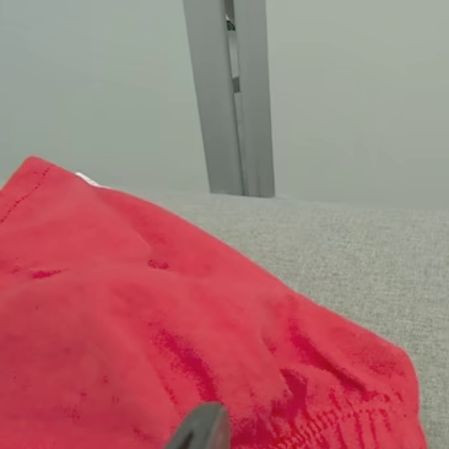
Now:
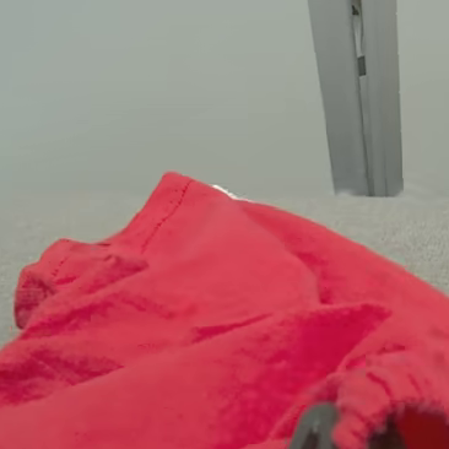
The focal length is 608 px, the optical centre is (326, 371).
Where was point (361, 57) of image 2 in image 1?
[236, 76]
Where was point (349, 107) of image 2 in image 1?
[224, 117]
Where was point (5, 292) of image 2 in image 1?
out of view
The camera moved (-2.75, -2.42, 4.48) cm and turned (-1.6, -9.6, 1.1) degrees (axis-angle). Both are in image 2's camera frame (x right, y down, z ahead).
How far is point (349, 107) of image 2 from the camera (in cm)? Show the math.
Match in image 1: (224, 117)
Lens distortion: small
Without the rotation = (224, 117) rotated by (1.6, 9.6, -1.1) degrees = (321, 102)
Disparity in x = 321 - 349 = -28 px
Pixels from centre = 321 - 326 = -5 px
Depth = (focal length × move right - pixels from centre × move ahead) / disparity = (608 × (-2.75) - (-5) × 4.48) / (-28) = (-1672 - (-22.4)) / (-28) = -1649.6 / (-28) = 58.9 cm
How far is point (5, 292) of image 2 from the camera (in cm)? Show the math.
Match in image 1: out of view, so can't triangulate
Estimated depth ≈ 27.9 cm
